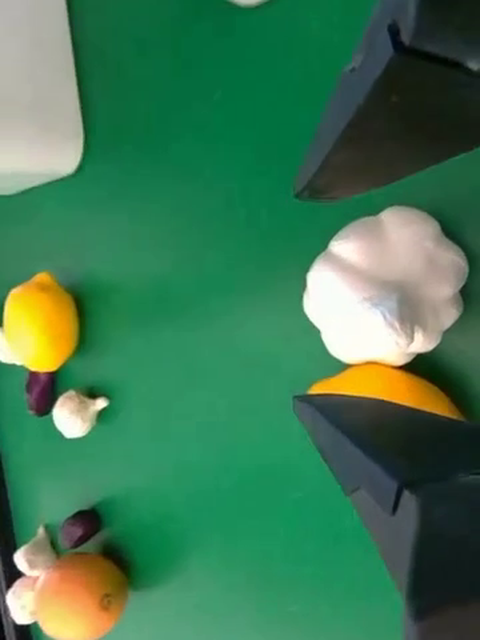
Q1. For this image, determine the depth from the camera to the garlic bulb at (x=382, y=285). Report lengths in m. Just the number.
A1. 0.144

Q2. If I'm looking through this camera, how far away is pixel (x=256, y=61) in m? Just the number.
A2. 0.211

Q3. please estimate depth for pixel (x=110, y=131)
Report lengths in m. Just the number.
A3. 0.275

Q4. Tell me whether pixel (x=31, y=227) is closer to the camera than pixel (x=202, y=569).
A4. no

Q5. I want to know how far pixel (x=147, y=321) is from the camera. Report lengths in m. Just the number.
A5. 0.278

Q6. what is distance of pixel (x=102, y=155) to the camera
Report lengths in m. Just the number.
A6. 0.282

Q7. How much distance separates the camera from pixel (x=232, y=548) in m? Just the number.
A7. 0.262

